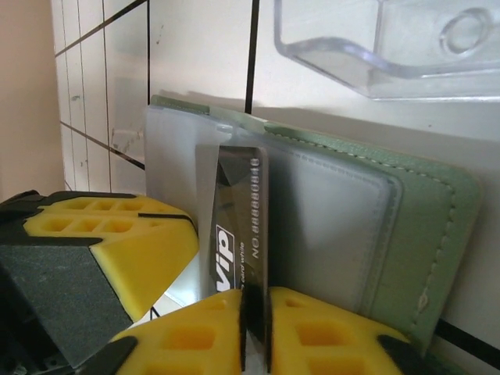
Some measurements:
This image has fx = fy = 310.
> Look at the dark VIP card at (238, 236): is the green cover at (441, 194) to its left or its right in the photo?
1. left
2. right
2.
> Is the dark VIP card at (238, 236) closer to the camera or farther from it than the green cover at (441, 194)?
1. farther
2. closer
1.
